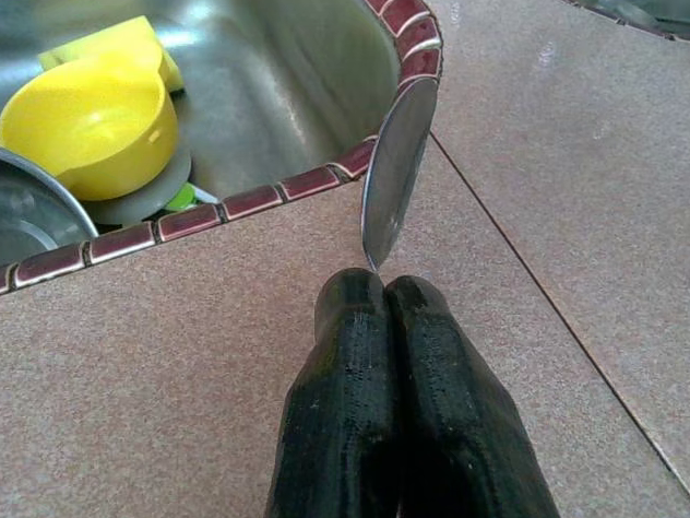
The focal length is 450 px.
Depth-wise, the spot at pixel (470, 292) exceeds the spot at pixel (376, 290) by 3 cm.
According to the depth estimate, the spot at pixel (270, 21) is 35 cm from the camera.
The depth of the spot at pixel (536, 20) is 19 cm.
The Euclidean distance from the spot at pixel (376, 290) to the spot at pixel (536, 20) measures 16 cm.
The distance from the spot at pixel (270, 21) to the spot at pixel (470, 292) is 31 cm.
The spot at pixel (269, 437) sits 10 cm from the camera.
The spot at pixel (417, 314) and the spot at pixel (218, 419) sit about 6 cm from each other.
